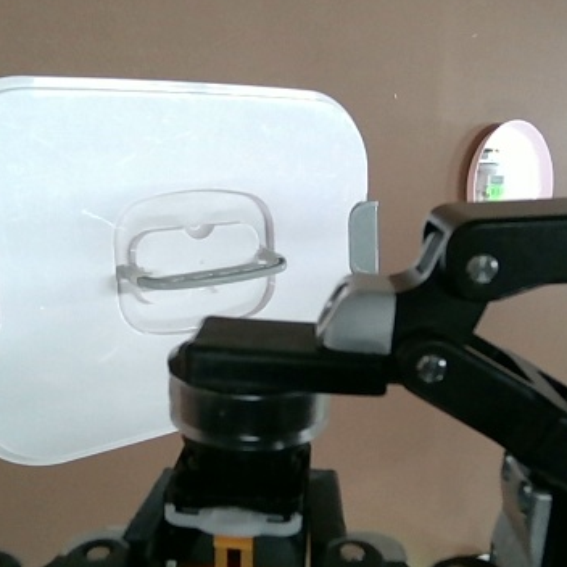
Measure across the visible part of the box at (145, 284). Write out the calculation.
Physical size ≈ 23.7 cm
Endpoints: (145, 81), (145, 440)
Apparent size = 440 - 81 = 359 px
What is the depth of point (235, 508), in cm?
12.7
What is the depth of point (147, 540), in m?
0.12
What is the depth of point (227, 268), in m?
0.45
